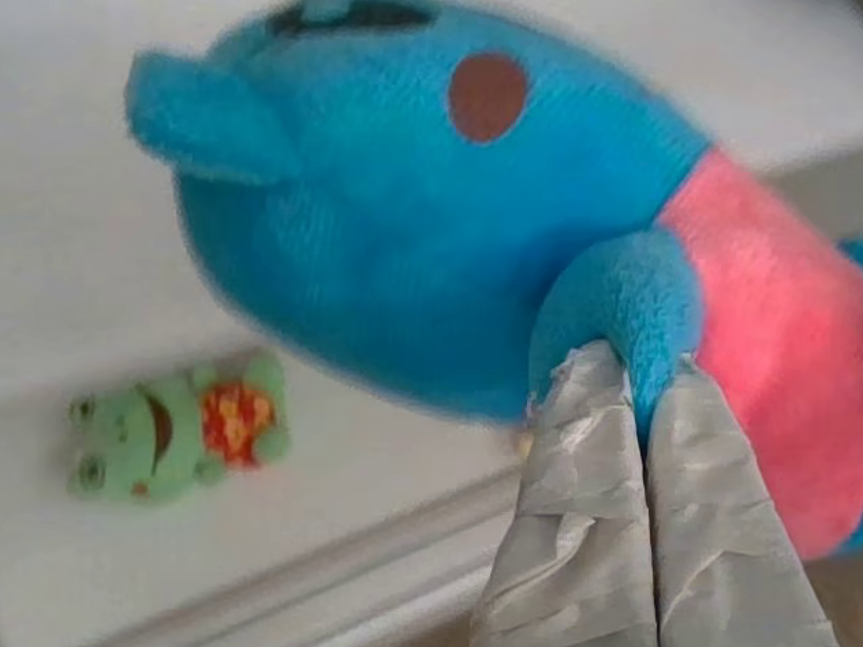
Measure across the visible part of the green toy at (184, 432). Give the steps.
True size ≈ 17.8 cm
Endpoints: (78, 461), (285, 406)
Size in pixels = sqrt((285 - 78)^2 + (461 - 406)^2) = 214 px
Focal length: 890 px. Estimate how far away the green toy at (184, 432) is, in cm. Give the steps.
Distance = focal length * true size / size in pixels = 890 * 17.8 / 214 = 74.0 cm
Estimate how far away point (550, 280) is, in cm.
15.8
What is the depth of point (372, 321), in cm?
16.5
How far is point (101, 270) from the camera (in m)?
0.39
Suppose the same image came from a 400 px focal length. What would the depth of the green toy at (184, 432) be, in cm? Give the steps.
Distance = focal length * true size / size in pixels = 400 * 17.8 / 214 = 33.3 cm
